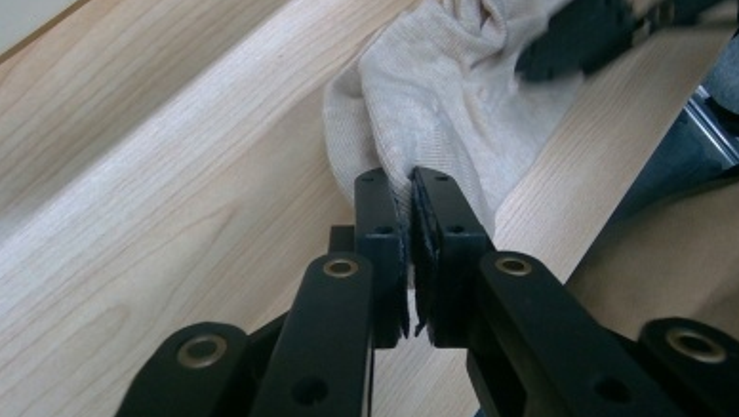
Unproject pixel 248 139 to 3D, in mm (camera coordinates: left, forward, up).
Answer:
(46, 157, 26)

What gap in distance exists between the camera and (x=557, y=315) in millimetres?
61

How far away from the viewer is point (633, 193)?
27.4 centimetres

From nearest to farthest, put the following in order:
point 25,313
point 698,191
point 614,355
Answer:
point 614,355 → point 25,313 → point 698,191

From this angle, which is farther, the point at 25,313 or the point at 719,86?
the point at 719,86

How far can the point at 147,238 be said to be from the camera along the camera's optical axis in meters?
0.143

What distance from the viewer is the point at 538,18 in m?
0.166

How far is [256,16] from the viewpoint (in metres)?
0.163

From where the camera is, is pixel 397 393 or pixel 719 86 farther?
pixel 719 86

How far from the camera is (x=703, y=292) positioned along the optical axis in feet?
0.690

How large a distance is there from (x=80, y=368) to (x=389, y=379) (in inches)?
4.15

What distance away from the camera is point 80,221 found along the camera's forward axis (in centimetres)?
13.9

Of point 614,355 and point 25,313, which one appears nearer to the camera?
point 614,355

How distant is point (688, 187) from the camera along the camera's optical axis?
0.941 feet

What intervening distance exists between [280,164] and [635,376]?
0.434ft

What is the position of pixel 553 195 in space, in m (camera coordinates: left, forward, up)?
(-0.084, 0.189, 0.006)

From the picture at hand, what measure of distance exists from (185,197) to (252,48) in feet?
0.207

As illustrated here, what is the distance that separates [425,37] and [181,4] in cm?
9.5

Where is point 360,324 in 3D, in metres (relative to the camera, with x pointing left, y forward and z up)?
(0.001, 0.061, -0.017)

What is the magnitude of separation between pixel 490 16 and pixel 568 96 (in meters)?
0.052

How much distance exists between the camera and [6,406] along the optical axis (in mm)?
127

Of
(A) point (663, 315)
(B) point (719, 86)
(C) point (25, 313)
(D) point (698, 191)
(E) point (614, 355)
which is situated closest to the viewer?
(E) point (614, 355)

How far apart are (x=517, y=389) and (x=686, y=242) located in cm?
20.8
